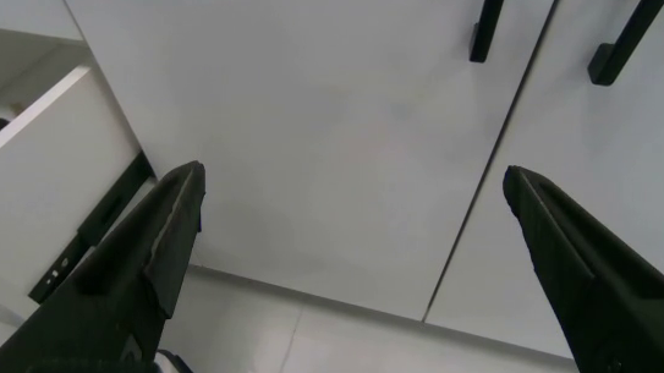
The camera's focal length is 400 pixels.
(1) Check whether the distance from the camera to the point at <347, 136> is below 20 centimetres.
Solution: no
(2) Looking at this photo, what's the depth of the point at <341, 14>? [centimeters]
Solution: 27.8 centimetres
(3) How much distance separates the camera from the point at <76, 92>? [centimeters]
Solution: 40.4 centimetres
